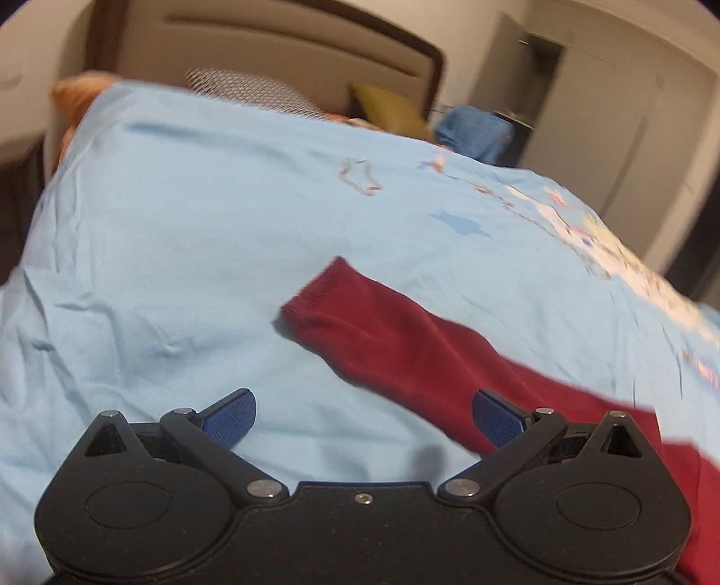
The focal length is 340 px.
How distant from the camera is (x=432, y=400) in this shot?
19.4 centimetres

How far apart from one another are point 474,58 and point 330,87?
1562mm

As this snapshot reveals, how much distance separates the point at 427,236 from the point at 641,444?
1.251 ft

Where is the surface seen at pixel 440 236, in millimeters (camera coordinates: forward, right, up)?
(434, 99, 98)

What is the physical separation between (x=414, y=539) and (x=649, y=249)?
9.765 ft

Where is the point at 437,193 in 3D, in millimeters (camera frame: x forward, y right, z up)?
(588, 131, 216)

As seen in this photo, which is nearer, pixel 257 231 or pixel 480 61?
pixel 257 231

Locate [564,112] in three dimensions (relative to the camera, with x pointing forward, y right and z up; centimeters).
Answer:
(207.7, 164.4, 164.6)

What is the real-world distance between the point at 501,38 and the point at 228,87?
2463 millimetres

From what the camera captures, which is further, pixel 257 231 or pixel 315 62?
pixel 315 62

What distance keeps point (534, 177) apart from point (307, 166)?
1241 mm

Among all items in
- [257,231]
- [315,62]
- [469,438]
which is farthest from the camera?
[315,62]

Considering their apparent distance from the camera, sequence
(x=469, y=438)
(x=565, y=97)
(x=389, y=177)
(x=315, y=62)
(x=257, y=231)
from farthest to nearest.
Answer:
(x=565, y=97) > (x=315, y=62) > (x=389, y=177) > (x=257, y=231) > (x=469, y=438)

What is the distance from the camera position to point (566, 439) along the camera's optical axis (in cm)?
8.2

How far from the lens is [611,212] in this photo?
2.084 m

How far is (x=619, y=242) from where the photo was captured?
110.6 cm

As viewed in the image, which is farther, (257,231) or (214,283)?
(257,231)

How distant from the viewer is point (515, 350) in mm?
270

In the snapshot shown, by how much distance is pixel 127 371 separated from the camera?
0.432ft

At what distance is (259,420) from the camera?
0.163 m

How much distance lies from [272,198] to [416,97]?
1.778 metres

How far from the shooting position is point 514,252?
1.584 feet

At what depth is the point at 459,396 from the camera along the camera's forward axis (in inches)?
7.81
